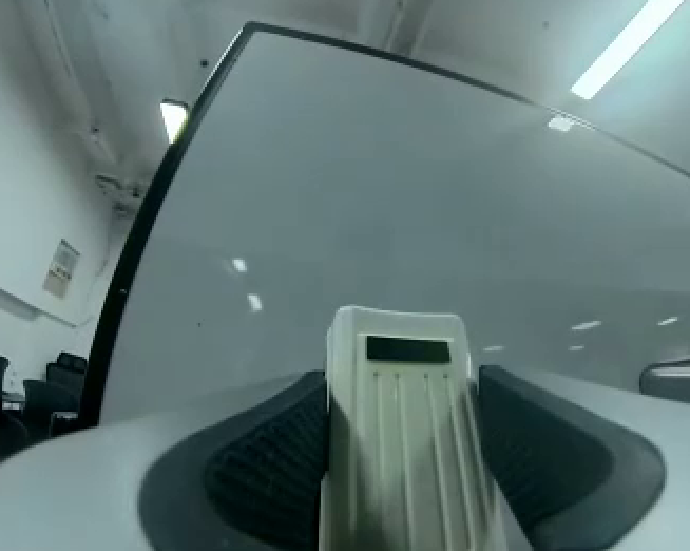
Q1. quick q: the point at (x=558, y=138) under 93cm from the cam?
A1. Yes

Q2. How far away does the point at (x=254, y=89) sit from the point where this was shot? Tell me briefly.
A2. About 40.6cm from the camera.

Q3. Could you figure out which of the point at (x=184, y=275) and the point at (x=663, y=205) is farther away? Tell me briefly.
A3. The point at (x=663, y=205) is the farther one.

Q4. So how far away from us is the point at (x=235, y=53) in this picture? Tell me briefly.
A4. Roughly 42.8cm from the viewpoint.

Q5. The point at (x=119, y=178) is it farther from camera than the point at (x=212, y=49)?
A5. Yes

